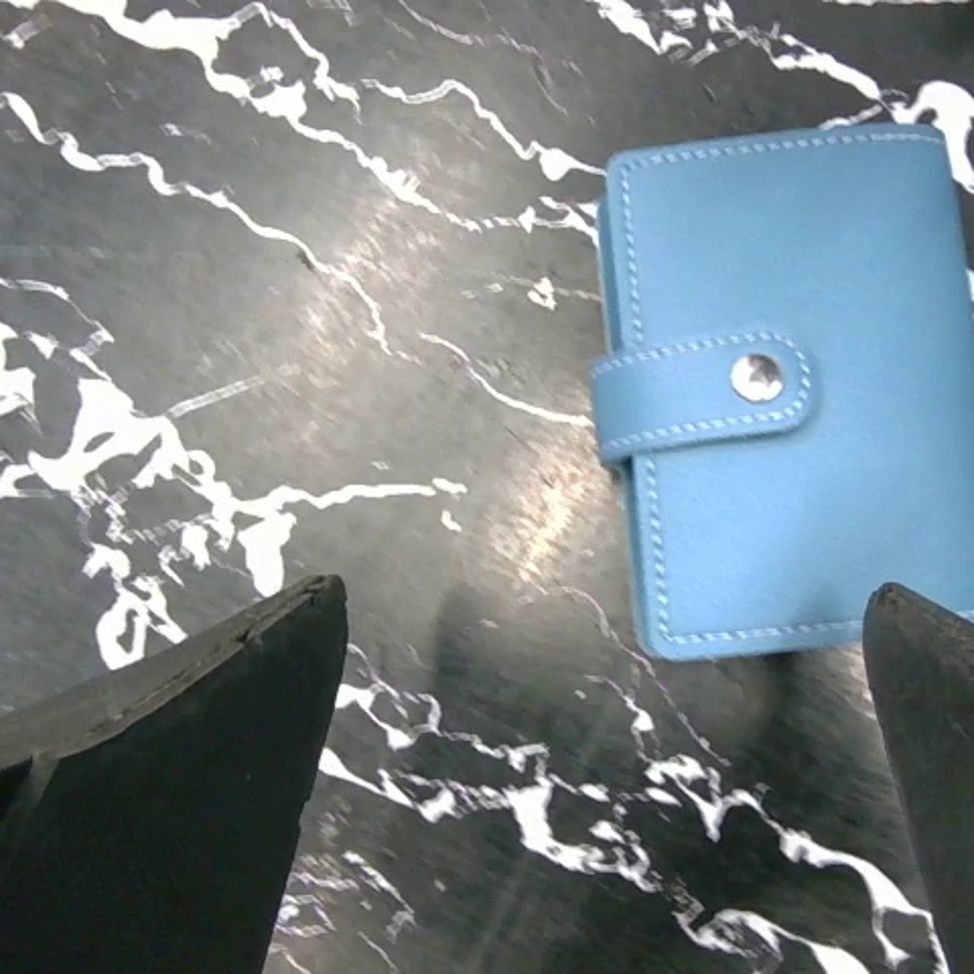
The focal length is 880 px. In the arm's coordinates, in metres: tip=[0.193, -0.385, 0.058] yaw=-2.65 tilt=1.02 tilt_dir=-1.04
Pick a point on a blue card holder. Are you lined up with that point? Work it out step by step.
Blue card holder: pixel (792, 406)
Going straight down, the gripper lands at: (619, 605)
Offset right in the image ~ 0.035 m
Offset up in the image ~ 0.038 m
Image right, in the arm's axes = (cos(yaw), sin(yaw)) = (cos(-2.65), sin(-2.65)) = (-0.882, -0.472)
Image up, in the arm's axes = (-sin(yaw), cos(yaw)) = (0.472, -0.882)
Move = offset right * image right + offset up * image up = 0.035 * (-0.882, -0.472) + 0.038 * (0.472, -0.882) = (-0.013, -0.050) m
Goal = tip + move = (0.193, -0.385) + (-0.013, -0.050) = (0.180, -0.435) m
Distance to move = sqrt((-0.013)**2 + (-0.050)**2) = 0.052 m
Lined up (within 0.02 m)? 0.052 >= 0.02, so no
